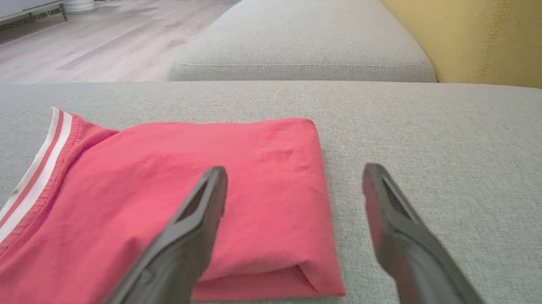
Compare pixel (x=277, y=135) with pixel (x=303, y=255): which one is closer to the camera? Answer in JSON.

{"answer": "pixel (x=303, y=255)"}

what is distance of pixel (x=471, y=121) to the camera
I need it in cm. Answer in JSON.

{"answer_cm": 33.7}

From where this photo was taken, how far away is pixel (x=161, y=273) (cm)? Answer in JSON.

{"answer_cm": 7.2}

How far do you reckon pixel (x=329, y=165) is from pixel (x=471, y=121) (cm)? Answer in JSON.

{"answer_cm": 17.6}

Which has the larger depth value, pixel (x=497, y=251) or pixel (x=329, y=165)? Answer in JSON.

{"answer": "pixel (x=329, y=165)"}

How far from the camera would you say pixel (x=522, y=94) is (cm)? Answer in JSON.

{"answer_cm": 41.1}

